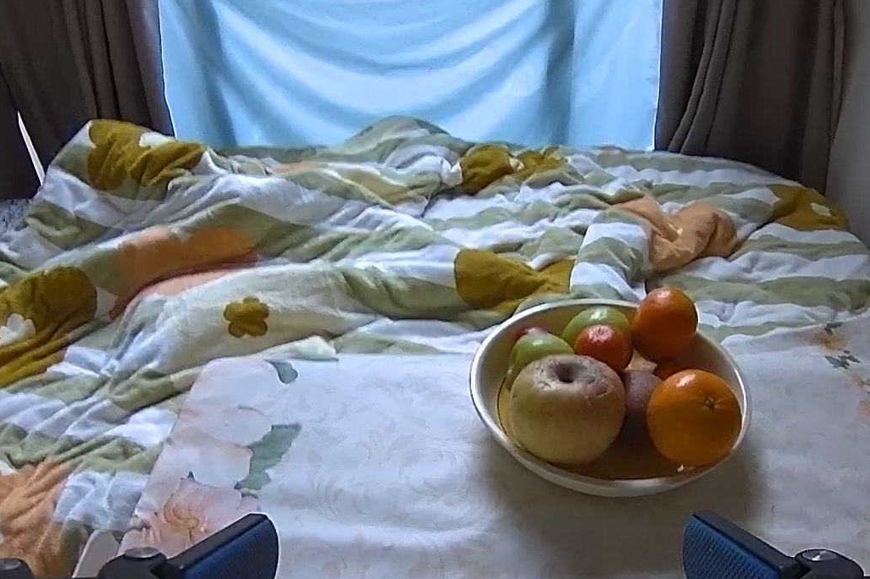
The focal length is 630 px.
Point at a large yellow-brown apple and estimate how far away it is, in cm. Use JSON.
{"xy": [566, 409], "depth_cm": 35.2}
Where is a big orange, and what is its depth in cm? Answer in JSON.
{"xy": [695, 417], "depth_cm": 34.7}
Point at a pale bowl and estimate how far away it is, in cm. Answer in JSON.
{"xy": [610, 475], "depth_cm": 39.3}
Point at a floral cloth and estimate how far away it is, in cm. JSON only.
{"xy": [394, 530], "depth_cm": 37.3}
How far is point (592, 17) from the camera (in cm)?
138.4
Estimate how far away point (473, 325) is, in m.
0.847
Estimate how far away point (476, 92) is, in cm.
149.4
